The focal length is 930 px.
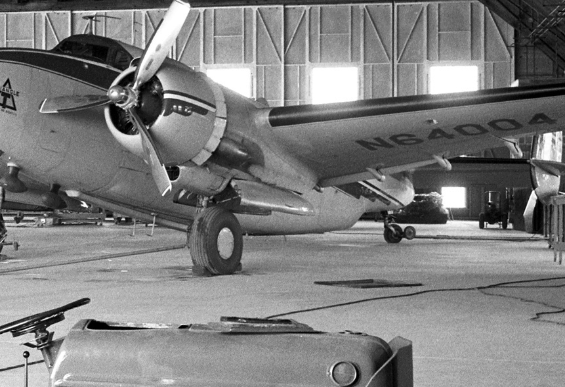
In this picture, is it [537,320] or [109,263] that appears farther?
[109,263]

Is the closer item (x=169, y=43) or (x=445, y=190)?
(x=169, y=43)

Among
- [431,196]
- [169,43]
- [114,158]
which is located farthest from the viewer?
[431,196]

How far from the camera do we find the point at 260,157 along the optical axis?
15358 mm

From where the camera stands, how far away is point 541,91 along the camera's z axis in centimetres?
1377

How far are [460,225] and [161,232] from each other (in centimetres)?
1206

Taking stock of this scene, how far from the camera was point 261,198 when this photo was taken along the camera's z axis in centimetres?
1639

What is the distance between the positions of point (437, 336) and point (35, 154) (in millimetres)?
8000

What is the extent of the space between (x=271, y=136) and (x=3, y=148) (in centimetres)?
433

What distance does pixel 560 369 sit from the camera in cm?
793

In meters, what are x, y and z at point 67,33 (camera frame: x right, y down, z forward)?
(-8.54, -6.37, 36.46)

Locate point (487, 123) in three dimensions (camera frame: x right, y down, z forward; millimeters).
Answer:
(3208, -1107, 14734)

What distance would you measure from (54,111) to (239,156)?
2.98 metres

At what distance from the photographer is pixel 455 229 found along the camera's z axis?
1256 inches

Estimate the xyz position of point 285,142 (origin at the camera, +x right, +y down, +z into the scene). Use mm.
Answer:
(54, -860, 15621)

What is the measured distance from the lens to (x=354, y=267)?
57.8 ft

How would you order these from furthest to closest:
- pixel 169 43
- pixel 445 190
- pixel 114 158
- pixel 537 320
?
pixel 445 190 → pixel 114 158 → pixel 169 43 → pixel 537 320

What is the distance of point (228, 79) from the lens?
3640 centimetres

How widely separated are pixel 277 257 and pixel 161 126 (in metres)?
6.56

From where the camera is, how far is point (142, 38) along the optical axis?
119 feet

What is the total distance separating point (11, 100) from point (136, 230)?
15606 mm

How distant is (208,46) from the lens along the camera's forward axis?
3626 cm
